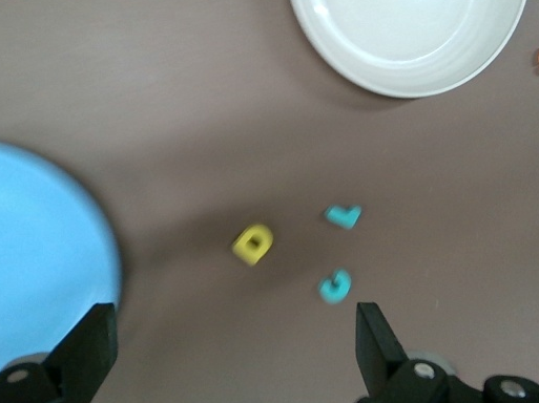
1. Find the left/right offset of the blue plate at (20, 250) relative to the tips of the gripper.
Best guess: 16 cm left.
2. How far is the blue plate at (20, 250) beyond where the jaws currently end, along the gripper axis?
12 cm along the approach axis.
